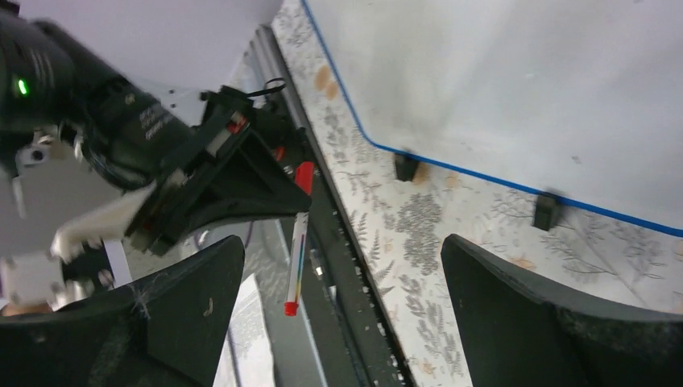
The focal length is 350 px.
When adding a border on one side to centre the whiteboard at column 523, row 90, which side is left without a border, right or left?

left

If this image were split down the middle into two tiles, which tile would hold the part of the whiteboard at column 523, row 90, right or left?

right

